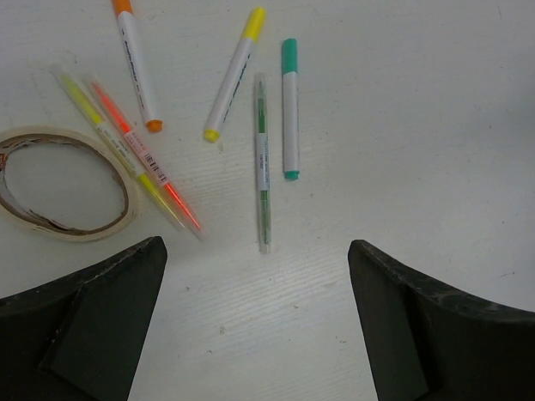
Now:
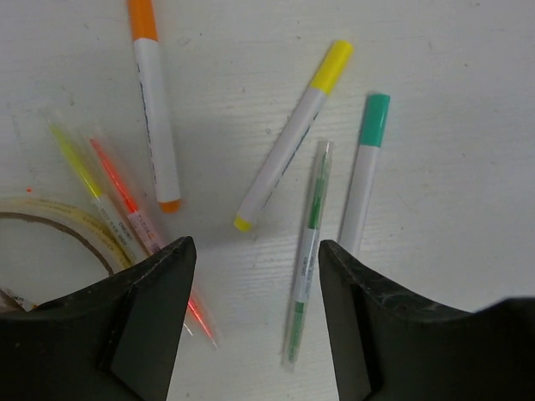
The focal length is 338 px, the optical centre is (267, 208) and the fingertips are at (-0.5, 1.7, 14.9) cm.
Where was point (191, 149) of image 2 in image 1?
[166, 87]
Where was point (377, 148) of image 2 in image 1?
[295, 73]
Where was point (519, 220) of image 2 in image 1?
[407, 120]
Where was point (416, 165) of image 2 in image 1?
[326, 87]
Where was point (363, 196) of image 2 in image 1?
[293, 106]
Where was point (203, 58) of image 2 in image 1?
[166, 26]
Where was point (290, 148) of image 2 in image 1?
[235, 77]
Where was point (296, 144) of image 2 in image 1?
[239, 74]
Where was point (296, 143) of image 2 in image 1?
[239, 74]
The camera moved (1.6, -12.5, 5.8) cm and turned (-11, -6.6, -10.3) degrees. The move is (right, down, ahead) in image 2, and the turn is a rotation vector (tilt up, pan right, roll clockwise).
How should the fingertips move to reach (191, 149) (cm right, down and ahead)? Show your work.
In image 1: (166, 87)
Lens distortion: small
With the camera's turn undone = (166, 87) rotated by (11, 6.6, 10.3) degrees = (230, -3)
Disparity in y = -3 − 149 = -152 px
Pixels from centre = -3 − 208 = -211 px
Depth = (focal length × move down − pixels from centre × move ahead) / disparity = (338 × (-12.5) − (-211) × 5.8) / (-152) = (-4225 − (-1223.8)) / (-152) = -3001.2 / (-152) = 19.7 cm
Right of the camera = (x − centre x) × depth / focal length = (191 − 267) × 19.7 / 338 = -4.4 cm
Down from the camera = (y − centre y) × depth / focal length = (149 − 208) × 19.7 / 338 = -3.4 cm
From the fingertips = (right, down, depth) − fingertips = (-4.4, -3.4, 19.7) − (-0.5, 1.7, 14.9) = (-3.9, -5.1, 4.8) cm
If I closed now, would that point be between the fingertips? no
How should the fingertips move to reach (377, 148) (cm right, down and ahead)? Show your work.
In image 1: (295, 73)
Lens distortion: small
With the camera's turn undone = (295, 73) rotated by (11, 6.6, 10.3) degrees = (373, -1)
Disparity in y = -1 − 148 = -149 px
Pixels from centre = -1 − 208 = -209 px
Depth = (focal length × move down − pixels from centre × move ahead) / disparity = (338 × (-12.5) − (-209) × 5.8) / (-149) = (-4225 − (-1212.2)) / (-149) = -3012.8 / (-149) = 20.2 cm
Right of the camera = (x − centre x) × depth / focal length = (377 − 267) × 20.2 / 338 = 6.6 cm
Down from the camera = (y − centre y) × depth / focal length = (148 − 208) × 20.2 / 338 = -3.6 cm
From the fingertips = (right, down, depth) − fingertips = (6.6, -3.6, 20.2) − (-0.5, 1.7, 14.9) = (7.1, -5.3, 5.3) cm
If I closed now, would that point be between the fingertips? no
